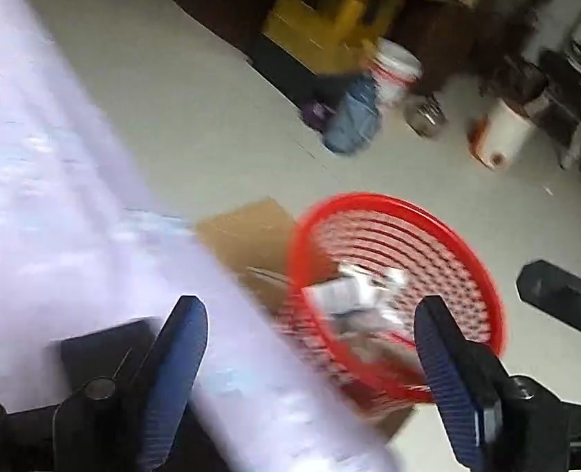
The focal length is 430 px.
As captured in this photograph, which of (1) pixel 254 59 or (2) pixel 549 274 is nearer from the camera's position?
(2) pixel 549 274

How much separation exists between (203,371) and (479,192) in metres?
2.198

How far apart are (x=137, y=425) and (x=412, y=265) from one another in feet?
1.255

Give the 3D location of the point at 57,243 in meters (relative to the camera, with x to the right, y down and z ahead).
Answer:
(-0.174, 0.009, 0.283)

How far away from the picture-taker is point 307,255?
36.7 centimetres

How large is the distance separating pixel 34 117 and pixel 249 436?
13.82 inches

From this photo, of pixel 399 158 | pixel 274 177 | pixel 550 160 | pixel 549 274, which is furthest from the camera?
pixel 550 160

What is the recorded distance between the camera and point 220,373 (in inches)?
10.28

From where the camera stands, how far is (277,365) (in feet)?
0.922

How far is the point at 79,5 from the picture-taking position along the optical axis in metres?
2.110

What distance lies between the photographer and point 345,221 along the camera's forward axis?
1.310 feet

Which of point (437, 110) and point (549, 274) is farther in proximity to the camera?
point (437, 110)

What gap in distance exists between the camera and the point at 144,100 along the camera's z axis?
1690 mm

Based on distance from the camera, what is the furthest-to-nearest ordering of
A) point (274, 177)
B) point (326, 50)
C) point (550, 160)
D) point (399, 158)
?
point (550, 160) → point (399, 158) → point (326, 50) → point (274, 177)

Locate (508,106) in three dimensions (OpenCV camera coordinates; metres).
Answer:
(1.290, -0.746, 2.203)

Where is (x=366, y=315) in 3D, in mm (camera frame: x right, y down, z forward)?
(66, 70, 365)

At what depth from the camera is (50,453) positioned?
0.065m

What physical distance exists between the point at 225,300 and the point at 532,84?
13.091 ft

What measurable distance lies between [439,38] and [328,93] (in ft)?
2.983

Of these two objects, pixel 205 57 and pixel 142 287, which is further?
pixel 205 57

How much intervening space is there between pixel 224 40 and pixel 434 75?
54.78 inches

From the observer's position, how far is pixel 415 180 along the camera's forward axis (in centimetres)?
198.8

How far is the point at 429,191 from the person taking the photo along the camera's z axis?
6.476 feet
